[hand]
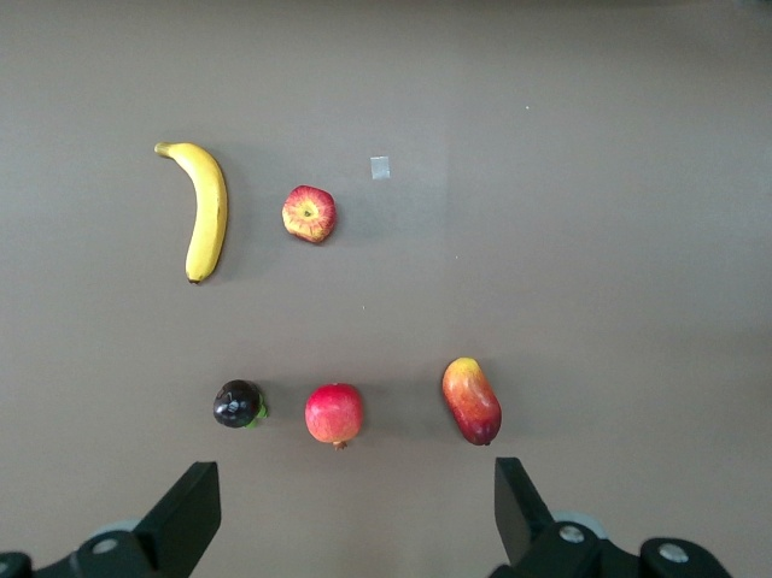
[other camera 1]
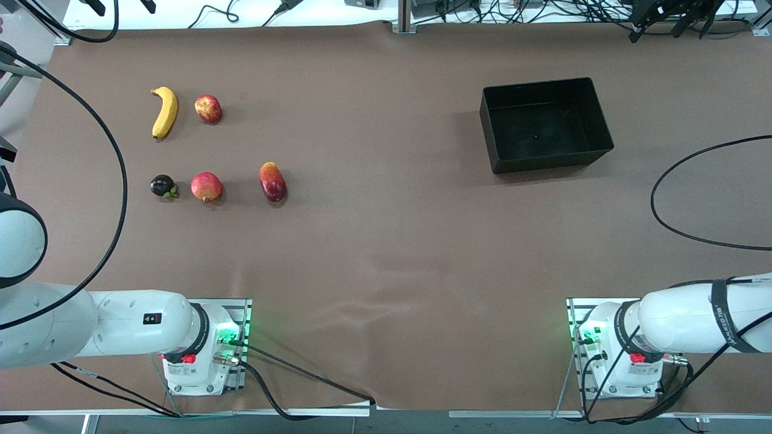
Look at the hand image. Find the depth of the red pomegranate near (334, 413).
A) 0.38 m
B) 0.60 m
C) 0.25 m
B)
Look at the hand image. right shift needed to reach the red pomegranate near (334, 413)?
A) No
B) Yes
A)
